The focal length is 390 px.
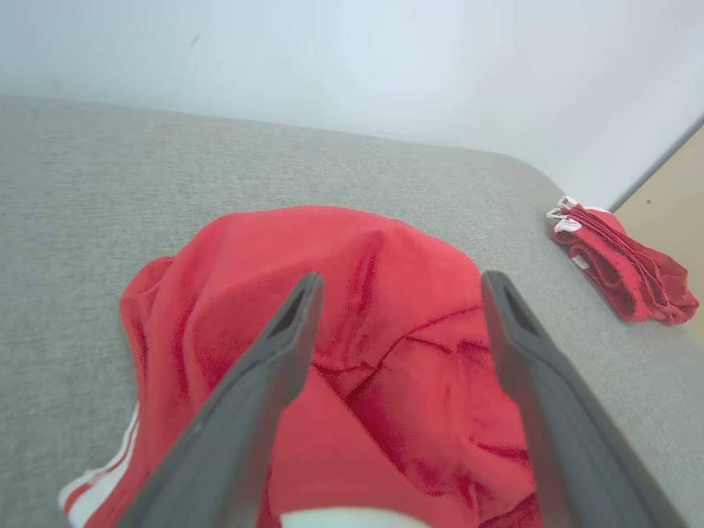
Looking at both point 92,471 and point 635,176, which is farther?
point 635,176

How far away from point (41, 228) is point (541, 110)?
2.540 ft

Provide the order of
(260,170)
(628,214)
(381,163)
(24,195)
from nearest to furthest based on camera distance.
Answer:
(24,195) < (260,170) < (381,163) < (628,214)

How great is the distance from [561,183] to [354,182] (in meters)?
0.80

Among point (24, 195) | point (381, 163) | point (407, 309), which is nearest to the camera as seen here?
point (407, 309)

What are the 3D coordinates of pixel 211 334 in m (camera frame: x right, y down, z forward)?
(-0.046, 0.023, 0.133)

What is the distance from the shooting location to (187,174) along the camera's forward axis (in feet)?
0.85

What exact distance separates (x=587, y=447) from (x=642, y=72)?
38.23 inches

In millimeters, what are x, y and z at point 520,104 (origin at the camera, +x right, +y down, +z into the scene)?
(308, -294, 674)

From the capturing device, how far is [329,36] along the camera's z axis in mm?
469

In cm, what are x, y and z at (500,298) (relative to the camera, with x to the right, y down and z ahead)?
(3.7, 0.9, 9.3)

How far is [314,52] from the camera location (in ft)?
1.57

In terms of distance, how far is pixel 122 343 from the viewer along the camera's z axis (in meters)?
0.17

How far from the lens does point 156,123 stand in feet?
0.97

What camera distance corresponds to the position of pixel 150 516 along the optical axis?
54mm

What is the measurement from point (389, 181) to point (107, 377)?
0.26 metres

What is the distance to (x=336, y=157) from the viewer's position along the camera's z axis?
34.9 centimetres

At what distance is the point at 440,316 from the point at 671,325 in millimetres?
415

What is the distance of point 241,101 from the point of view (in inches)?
19.14

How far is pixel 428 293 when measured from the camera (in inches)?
5.22

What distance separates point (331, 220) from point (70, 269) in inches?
4.92

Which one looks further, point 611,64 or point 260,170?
point 611,64

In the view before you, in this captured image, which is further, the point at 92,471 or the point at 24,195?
the point at 24,195
